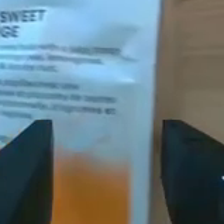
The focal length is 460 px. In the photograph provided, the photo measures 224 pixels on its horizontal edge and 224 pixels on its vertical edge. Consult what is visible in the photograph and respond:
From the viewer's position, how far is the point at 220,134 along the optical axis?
10.7cm

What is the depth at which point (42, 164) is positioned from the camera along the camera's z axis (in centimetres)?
8.5

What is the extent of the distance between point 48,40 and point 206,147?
2.01 inches

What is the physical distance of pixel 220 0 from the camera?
0.104m

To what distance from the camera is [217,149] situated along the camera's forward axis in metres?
0.091

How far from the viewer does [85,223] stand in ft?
0.396

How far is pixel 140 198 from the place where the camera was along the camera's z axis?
0.115 m

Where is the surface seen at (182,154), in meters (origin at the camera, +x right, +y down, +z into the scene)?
(0.013, 0.008, 0.093)

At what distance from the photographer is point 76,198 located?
0.121 meters

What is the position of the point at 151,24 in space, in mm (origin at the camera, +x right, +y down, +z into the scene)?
(9, -21, 109)

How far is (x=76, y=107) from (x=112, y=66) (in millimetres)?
14

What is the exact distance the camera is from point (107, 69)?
11.4cm

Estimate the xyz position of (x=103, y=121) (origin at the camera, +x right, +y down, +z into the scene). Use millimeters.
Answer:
(-2, 2, 116)

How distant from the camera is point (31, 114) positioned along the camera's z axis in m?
0.123
